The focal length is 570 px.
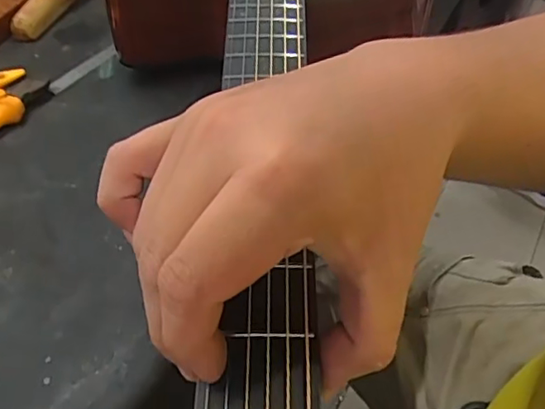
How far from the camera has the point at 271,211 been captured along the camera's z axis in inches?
6.71

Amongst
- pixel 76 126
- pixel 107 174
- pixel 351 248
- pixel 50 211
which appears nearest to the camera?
pixel 351 248

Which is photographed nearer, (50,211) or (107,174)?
(107,174)

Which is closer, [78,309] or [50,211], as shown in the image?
[78,309]

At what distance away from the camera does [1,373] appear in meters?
0.352

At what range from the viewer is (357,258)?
0.198 meters

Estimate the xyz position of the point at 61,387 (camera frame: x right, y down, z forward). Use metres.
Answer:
(-0.124, 0.106, 0.343)

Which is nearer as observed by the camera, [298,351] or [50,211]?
[298,351]

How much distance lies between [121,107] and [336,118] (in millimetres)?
397

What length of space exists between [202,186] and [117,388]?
20.3 centimetres

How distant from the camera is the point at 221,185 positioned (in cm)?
18.0

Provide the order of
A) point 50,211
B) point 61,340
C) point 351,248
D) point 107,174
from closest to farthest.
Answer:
point 351,248
point 107,174
point 61,340
point 50,211

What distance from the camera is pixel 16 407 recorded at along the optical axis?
33.7cm

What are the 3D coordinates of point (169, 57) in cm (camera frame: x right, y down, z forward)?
(-10.2, -14.7, 55.5)

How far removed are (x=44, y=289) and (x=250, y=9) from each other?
9.39 inches

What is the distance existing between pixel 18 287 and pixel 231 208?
0.280 meters

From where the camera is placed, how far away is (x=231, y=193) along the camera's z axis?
6.85 inches

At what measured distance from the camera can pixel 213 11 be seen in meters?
0.513

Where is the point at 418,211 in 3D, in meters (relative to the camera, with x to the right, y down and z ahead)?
(0.055, 0.002, 0.214)

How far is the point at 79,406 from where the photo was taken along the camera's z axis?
335 mm

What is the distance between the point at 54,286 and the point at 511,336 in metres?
0.380

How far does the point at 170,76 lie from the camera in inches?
21.12
